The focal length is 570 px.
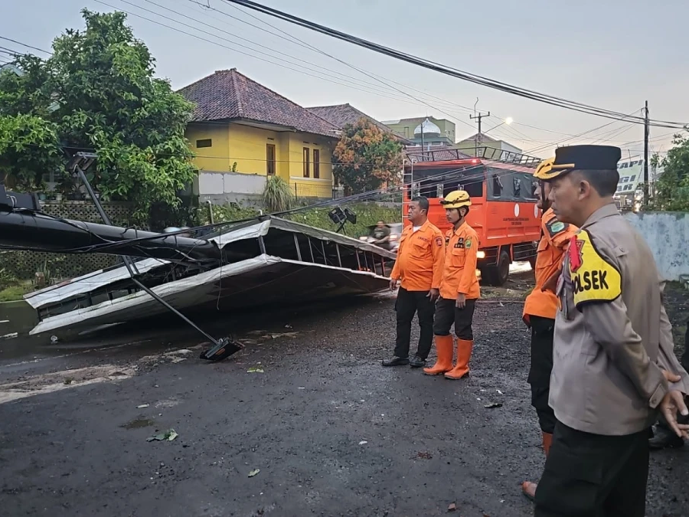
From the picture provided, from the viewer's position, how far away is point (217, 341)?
22.9ft

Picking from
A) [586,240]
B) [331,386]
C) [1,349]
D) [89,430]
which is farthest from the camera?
[1,349]

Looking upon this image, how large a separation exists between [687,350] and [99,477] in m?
3.95

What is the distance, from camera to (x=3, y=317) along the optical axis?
33.9 feet

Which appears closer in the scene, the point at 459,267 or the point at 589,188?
the point at 589,188

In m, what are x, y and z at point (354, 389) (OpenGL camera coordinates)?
(0.10, -1.26, -5.51)

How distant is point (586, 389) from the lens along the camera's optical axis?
6.68 feet

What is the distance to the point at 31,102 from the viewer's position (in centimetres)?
1461

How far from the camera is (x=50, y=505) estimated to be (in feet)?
10.7

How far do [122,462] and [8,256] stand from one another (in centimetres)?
1227

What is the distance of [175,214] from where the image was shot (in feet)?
54.7

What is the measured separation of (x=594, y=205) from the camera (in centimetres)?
217

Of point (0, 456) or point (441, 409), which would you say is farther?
point (441, 409)

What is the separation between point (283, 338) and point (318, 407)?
3126mm

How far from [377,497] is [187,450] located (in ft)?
4.82

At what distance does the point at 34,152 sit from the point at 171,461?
41.5 ft

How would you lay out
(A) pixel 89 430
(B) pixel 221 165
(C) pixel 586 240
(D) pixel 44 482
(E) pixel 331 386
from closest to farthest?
(C) pixel 586 240 → (D) pixel 44 482 → (A) pixel 89 430 → (E) pixel 331 386 → (B) pixel 221 165

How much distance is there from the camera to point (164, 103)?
15.8 m

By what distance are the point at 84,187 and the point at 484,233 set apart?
409 inches

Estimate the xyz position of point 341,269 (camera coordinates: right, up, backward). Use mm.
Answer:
(-48, -168, -8954)

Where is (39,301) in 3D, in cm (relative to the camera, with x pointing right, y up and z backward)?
(-441, -62, -804)

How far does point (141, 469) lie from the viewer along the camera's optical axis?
3725mm
